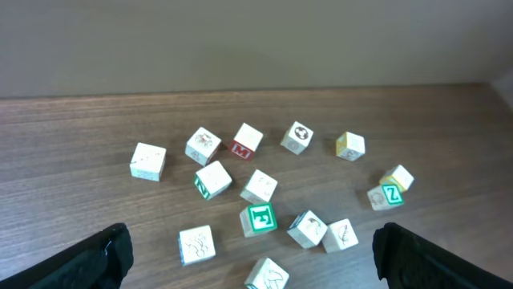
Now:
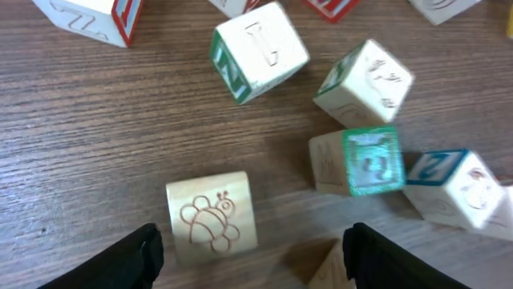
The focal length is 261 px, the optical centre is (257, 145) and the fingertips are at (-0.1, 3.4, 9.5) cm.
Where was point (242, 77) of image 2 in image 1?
[206, 189]
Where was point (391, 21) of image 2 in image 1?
[276, 156]
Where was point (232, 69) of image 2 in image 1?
[202, 186]
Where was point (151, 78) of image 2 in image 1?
[168, 192]
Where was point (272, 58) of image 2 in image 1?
[217, 181]
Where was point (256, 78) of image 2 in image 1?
[211, 189]
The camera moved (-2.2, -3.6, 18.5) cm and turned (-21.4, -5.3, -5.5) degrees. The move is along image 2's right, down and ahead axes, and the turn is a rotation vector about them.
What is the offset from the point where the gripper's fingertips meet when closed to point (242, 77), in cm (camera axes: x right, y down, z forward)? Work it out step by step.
In image 1: (206, 189)
Lens distortion: small, but the point shifts too little to triangulate reliably
Depth ≈ 11.2 cm
Right of the camera = (x − centre x) × depth / focal length = (242 − 257) × 11.2 / 261 = -0.6 cm
Down from the camera = (y − centre y) × depth / focal length = (77 − 145) × 11.2 / 261 = -2.9 cm
From the fingertips = (right, down, depth) − fingertips = (-0.6, -2.9, 11.2) − (-0.1, 3.4, 9.5) = (-0.5, -6.3, 1.7) cm
Between the fingers? no
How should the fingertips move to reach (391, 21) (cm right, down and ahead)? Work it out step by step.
In image 1: (276, 156)
Lens distortion: small
With the camera's turn undone = (276, 156) rotated by (21.4, 5.3, 5.5) degrees = (306, 58)
Disparity in x = 306 − 391 = -85 px
Pixels from centre = 306 − 257 = 49 px
Depth = (focal length × move right − pixels from centre × move ahead) / disparity = (261 × (-2.2) − 49 × 18.5) / (-85) = (-574.2 − 906.5) / (-85) = -1480.7 / (-85) = 17.4 cm
Right of the camera ≈ 9.1 cm
Down from the camera ≈ -8.3 cm
From the fingertips = (right, down, depth) − fingertips = (9.1, -8.3, 17.4) − (-0.1, 3.4, 9.5) = (9.2, -11.7, 7.9) cm
Between the fingers? no
